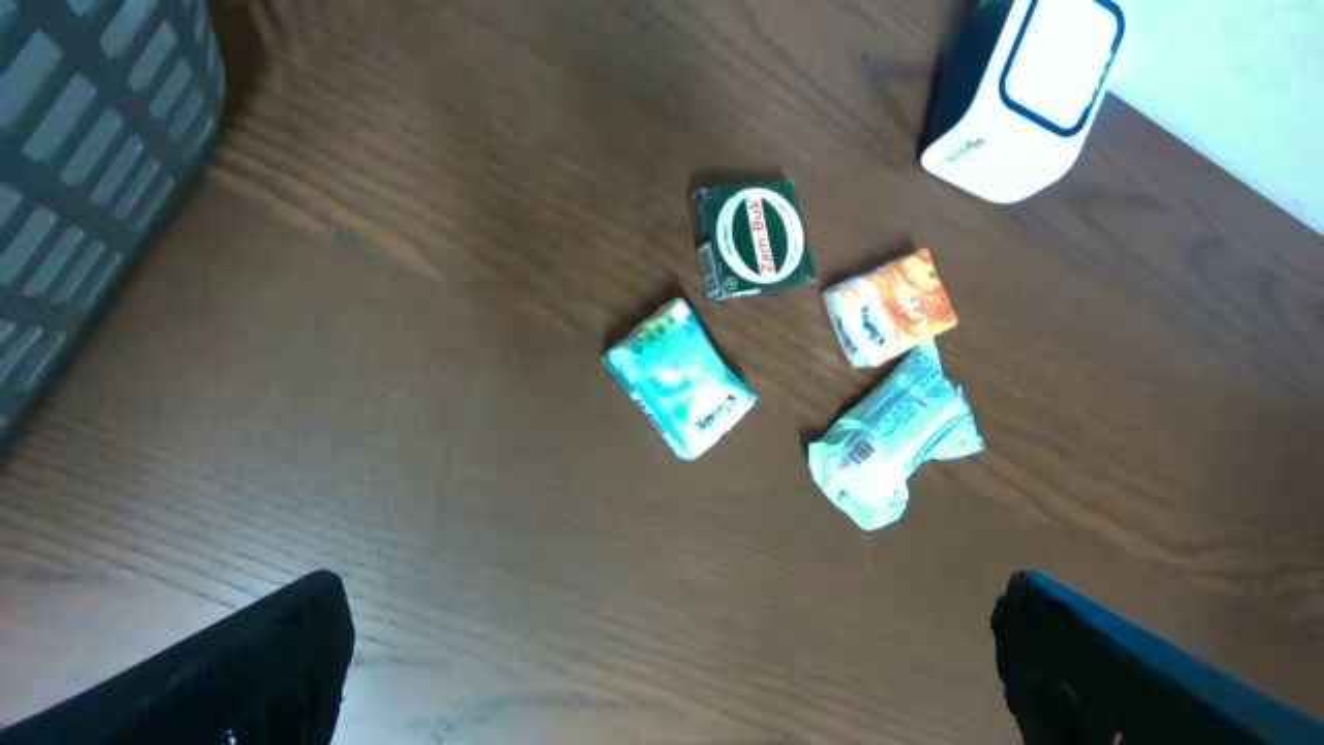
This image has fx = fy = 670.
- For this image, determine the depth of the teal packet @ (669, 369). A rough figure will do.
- 36 centimeters
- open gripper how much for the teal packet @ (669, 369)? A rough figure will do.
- 5 centimeters
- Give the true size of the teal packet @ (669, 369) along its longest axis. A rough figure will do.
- 8 centimeters
